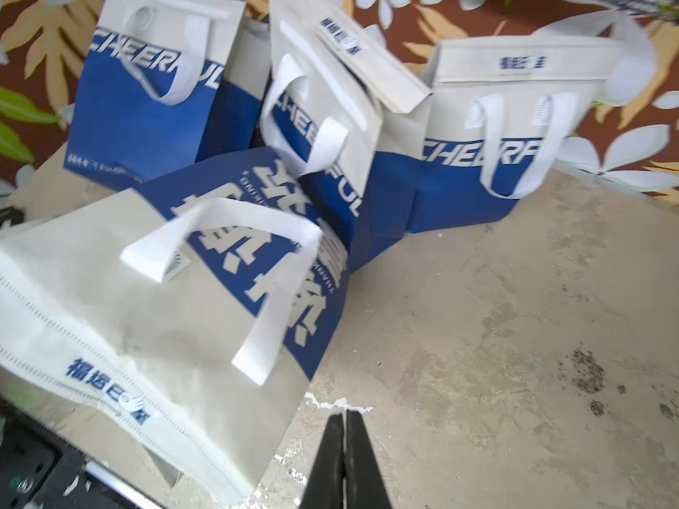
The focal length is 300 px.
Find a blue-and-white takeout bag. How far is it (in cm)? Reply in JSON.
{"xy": [102, 316], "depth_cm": 15.9}
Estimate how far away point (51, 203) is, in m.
0.50
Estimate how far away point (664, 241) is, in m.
0.51
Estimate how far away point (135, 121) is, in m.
0.38
